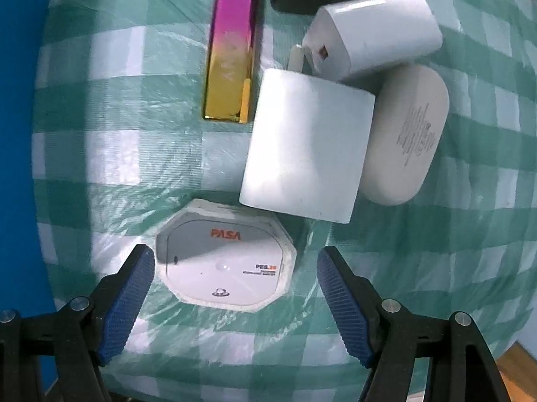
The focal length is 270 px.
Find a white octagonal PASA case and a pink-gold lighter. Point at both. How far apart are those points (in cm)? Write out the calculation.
White octagonal PASA case: at (227, 261), depth: about 12.4 cm
Pink-gold lighter: at (233, 49), depth: about 12.1 cm
Gap across the image: about 10.1 cm
Depth gap = 12.4 - 12.1 = 0.3 cm
Straight-line distance = sqrt(gap across the image^2 + depth gap^2) = sqrt(10.1^2 + 0.3^2) = 10.1 cm
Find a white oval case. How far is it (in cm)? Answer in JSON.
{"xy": [408, 135], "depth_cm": 10.5}
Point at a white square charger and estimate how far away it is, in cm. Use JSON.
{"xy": [306, 146], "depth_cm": 10.8}
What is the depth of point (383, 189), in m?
0.112
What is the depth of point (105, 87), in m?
0.135
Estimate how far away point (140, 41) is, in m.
0.131
